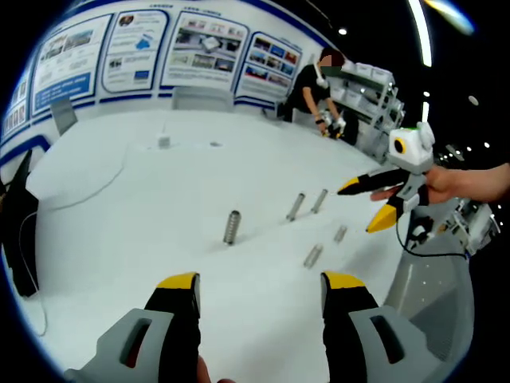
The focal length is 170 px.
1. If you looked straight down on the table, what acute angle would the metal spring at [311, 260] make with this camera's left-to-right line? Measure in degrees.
approximately 51 deg
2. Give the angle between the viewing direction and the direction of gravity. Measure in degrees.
approximately 57 deg
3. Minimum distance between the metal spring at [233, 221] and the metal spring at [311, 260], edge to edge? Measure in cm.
approximately 11 centimetres
